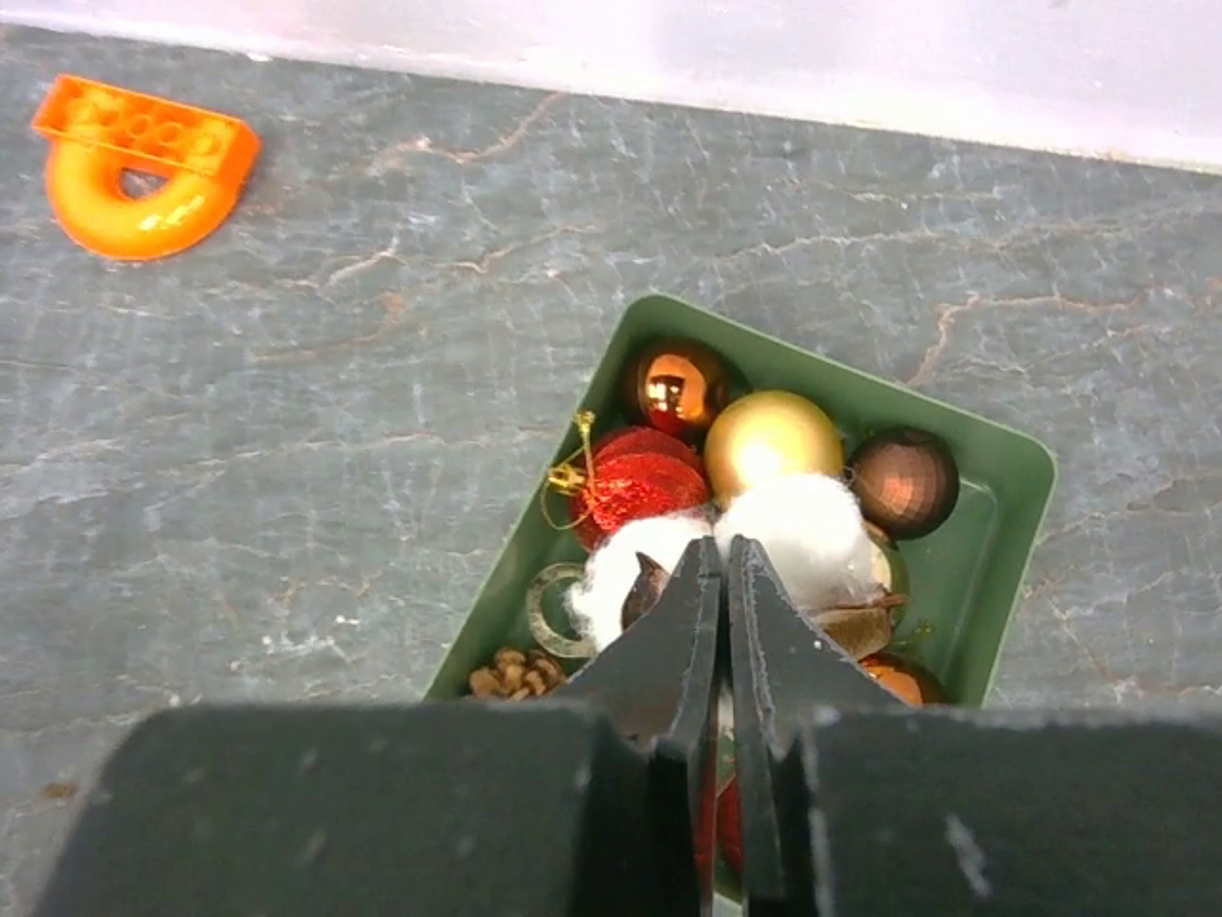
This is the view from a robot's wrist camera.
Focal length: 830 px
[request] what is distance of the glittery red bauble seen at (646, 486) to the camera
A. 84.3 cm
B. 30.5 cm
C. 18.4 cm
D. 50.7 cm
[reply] B
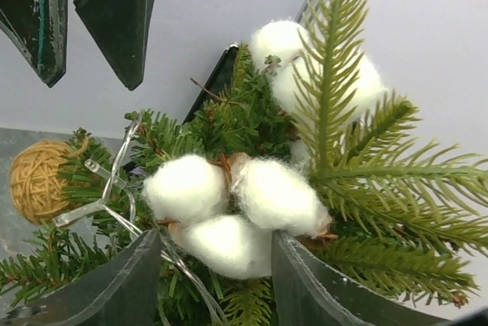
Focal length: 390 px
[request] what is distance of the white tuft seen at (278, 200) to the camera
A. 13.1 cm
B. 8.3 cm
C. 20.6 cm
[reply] A
